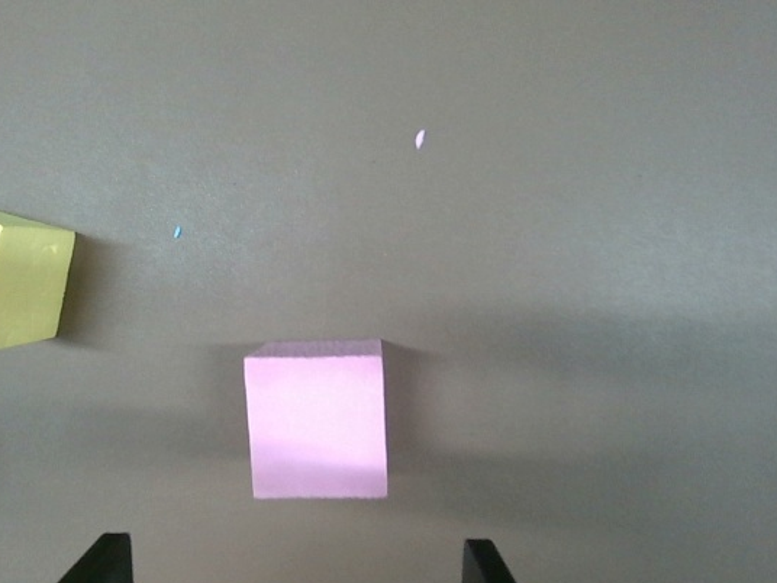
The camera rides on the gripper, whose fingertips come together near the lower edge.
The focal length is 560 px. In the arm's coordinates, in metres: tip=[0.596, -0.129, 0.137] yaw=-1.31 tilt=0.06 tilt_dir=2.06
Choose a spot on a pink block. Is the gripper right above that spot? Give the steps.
Pink block: at (315, 392)
Spot straight below the gripper: (321, 476)
Offset right in the image ≈ -0.002 m
Offset up in the image ≈ 0.037 m
Image right, in the arm's axes = (cos(yaw), sin(yaw)) = (cos(-1.31), sin(-1.31)) = (0.258, -0.966)
Image up, in the arm's axes = (-sin(yaw), cos(yaw)) = (0.966, 0.258)
Move = offset right * image right + offset up * image up = -0.002 * (0.258, -0.966) + 0.037 * (0.966, 0.258) = (0.035, 0.011) m
Target = tip + move = (0.596, -0.129) + (0.035, 0.011) = (0.631, -0.118) m
Length of the move = sqrt(0.035^2 + 0.011^2) = 0.037 m
Lined up (within 0.02 m)? 0.037 >= 0.02, so no
